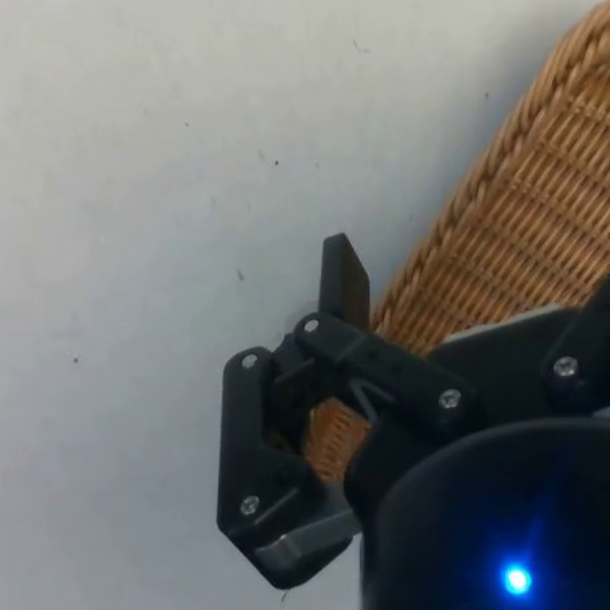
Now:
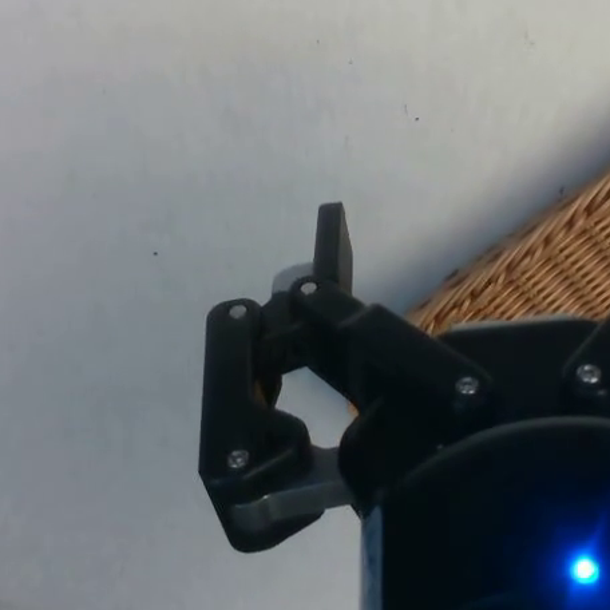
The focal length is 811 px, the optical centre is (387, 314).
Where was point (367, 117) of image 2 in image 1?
[225, 171]
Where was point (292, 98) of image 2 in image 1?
[143, 172]
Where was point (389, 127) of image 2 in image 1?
[252, 175]
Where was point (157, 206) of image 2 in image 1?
[59, 310]
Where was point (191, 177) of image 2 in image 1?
[79, 274]
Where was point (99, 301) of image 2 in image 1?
[42, 412]
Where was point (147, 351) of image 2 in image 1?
[105, 450]
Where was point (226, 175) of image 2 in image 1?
[111, 264]
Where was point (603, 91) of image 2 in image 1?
[464, 77]
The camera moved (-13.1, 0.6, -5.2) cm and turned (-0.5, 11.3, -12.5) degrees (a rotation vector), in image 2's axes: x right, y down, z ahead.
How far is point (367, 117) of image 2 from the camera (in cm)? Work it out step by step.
Same point in image 1: (225, 171)
Lens distortion: small
Without the rotation = (225, 171) rotated by (0.5, -11.3, 12.5) degrees = (89, 104)
Parallax in x = 89 - 367 = -278 px
Pixels from centre = 89 - 387 = -298 px
Depth = (focal length × move right - pixels from centre × move ahead) / parallax = (811 × (-13.1) - (-298) × (-5.2)) / (-278) = (-10624.1 - 1549.6) / (-278) = -12173.7 / (-278) = 43.8 cm
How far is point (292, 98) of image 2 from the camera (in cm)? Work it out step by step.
Same point in image 1: (143, 172)
Lens distortion: small
Without the rotation = (143, 172) rotated by (0.5, -11.3, 12.5) degrees = (-2, 81)
Parallax in x = -2 - 292 = -294 px
Pixels from centre = -2 - 387 = -389 px
Depth = (focal length × move right - pixels from centre × move ahead) / parallax = (811 × (-13.1) - (-389) × (-5.2)) / (-294) = (-10624.1 - 2022.8) / (-294) = -12646.9 / (-294) = 43.0 cm
